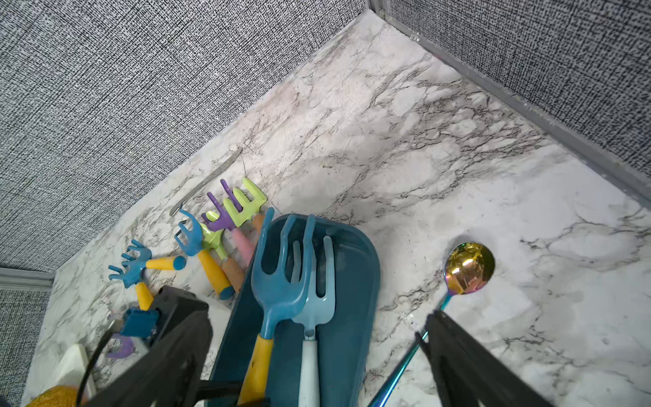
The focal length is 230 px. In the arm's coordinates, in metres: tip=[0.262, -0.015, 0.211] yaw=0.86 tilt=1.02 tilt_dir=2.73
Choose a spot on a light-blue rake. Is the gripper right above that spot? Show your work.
Light-blue rake: at (315, 303)
Where the gripper would land: (396, 327)
Offset right in the picture ≈ -0.096 m
Offset up in the picture ≈ 0.024 m
Picture right, in the arm's axes = (cos(yaw), sin(yaw)) = (cos(0.86), sin(0.86)) = (0.652, 0.758)
Picture up, in the arm's axes = (-sin(yaw), cos(yaw)) = (-0.758, 0.652)
Move = offset right × picture right + offset up × picture up = -0.096 × (0.652, 0.758) + 0.024 × (-0.758, 0.652) = (-0.081, -0.057) m
Target = tip + move = (0.262, -0.015) + (-0.081, -0.057) = (0.181, -0.072) m
Length of the move = √((-0.081)² + (-0.057)²) = 0.099 m
Lined up (within 0.02 m)? 0.099 ≥ 0.02, so no
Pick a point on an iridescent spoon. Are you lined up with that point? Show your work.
Iridescent spoon: at (468, 268)
Where the gripper would land: (396, 327)
Offset right in the picture ≈ 0.081 m
Offset up in the picture ≈ 0.050 m
Picture right, in the arm's axes = (cos(yaw), sin(yaw)) = (cos(0.86), sin(0.86)) = (0.652, 0.758)
Picture up, in the arm's axes = (-sin(yaw), cos(yaw)) = (-0.758, 0.652)
Move = offset right × picture right + offset up × picture up = 0.081 × (0.652, 0.758) + 0.050 × (-0.758, 0.652) = (0.015, 0.094) m
Target = tip + move = (0.262, -0.015) + (0.015, 0.094) = (0.277, 0.079) m
Length of the move = √(0.015² + 0.094²) = 0.095 m
Lined up (within 0.02 m)? 0.095 ≥ 0.02, so no
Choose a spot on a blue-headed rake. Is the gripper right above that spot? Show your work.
Blue-headed rake: at (281, 282)
Where the gripper would land: (396, 327)
Offset right in the picture ≈ -0.104 m
Offset up in the picture ≈ 0.040 m
Picture right, in the arm's axes = (cos(yaw), sin(yaw)) = (cos(0.86), sin(0.86)) = (0.652, 0.758)
Picture up, in the arm's axes = (-sin(yaw), cos(yaw)) = (-0.758, 0.652)
Move = offset right × picture right + offset up × picture up = -0.104 × (0.652, 0.758) + 0.040 × (-0.758, 0.652) = (-0.098, -0.053) m
Target = tip + move = (0.262, -0.015) + (-0.098, -0.053) = (0.164, -0.068) m
Length of the move = √((-0.098)² + (-0.053)²) = 0.111 m
Lined up (within 0.02 m)? 0.111 ≥ 0.02, so no
